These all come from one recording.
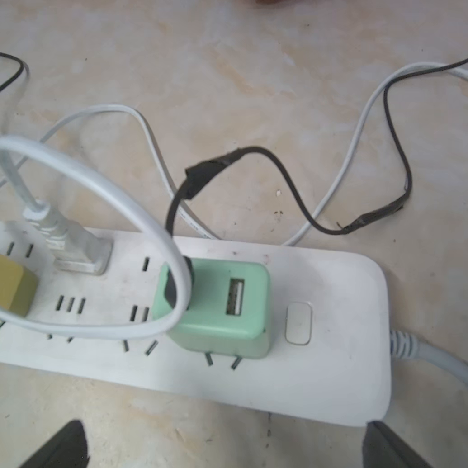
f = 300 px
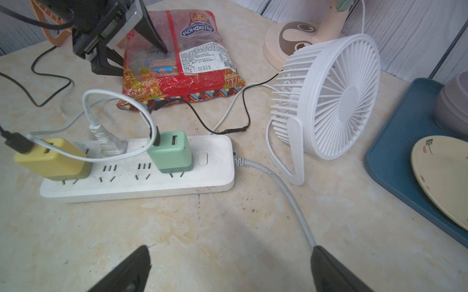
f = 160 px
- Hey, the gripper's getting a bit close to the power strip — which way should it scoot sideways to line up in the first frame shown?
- Right.
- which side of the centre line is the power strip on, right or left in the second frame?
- Left.
